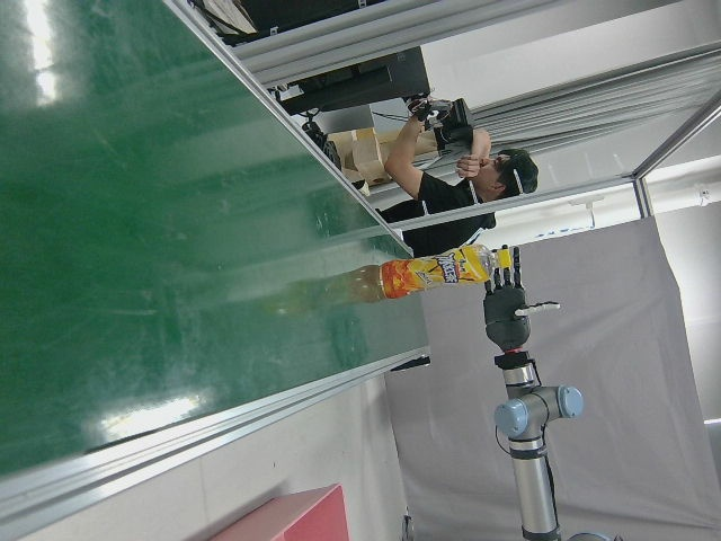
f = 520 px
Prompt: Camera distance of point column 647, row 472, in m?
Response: 1.505 m or so.

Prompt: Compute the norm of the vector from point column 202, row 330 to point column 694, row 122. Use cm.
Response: Roughly 132.2 cm in a straight line.

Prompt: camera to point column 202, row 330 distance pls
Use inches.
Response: 11.2 in, roughly.

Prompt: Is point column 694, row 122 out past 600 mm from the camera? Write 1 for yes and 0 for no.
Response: 1

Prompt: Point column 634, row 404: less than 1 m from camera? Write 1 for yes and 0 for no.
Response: 0

